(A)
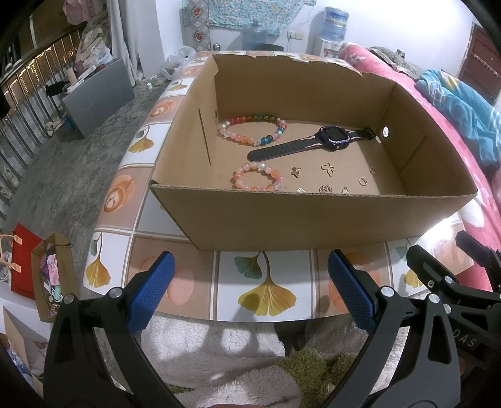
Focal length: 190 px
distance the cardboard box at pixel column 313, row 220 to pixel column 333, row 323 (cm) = 21.9
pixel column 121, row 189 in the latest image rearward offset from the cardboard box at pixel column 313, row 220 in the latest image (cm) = 9.7
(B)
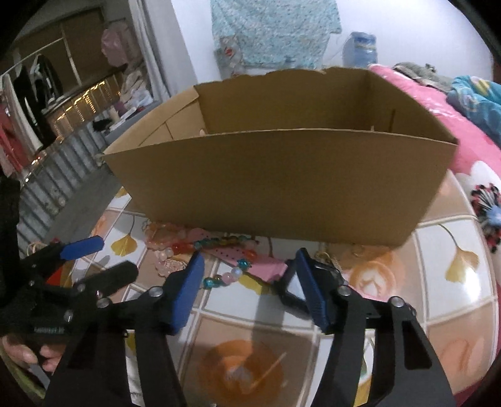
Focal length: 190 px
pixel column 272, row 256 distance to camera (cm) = 17.0
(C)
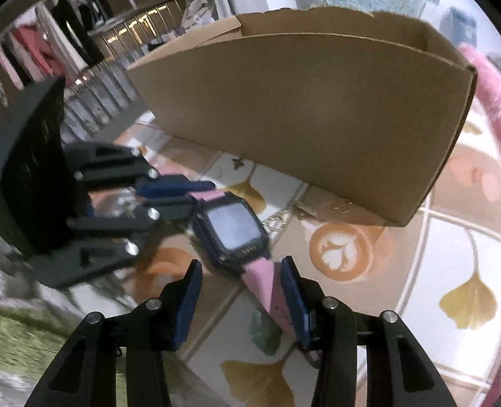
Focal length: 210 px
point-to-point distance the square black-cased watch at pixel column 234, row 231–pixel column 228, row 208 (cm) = 1.8
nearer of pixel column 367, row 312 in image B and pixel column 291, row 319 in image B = pixel column 367, row 312 in image B
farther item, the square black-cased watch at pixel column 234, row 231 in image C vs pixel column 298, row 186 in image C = pixel column 298, row 186 in image C
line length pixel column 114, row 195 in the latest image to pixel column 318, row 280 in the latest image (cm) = 25.8
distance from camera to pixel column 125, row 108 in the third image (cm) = 199.7
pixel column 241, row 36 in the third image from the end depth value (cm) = 147.6
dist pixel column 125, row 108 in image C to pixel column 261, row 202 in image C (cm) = 261.5
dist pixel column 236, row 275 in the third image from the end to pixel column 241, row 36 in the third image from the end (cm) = 221.7
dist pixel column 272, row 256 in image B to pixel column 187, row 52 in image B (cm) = 187.1
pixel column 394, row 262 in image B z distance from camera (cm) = 13.0
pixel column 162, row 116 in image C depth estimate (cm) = 23.5
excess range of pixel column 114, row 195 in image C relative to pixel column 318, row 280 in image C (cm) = 11.5
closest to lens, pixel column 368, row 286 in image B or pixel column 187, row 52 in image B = pixel column 368, row 286 in image B
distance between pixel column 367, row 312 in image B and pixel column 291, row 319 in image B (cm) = 8.1
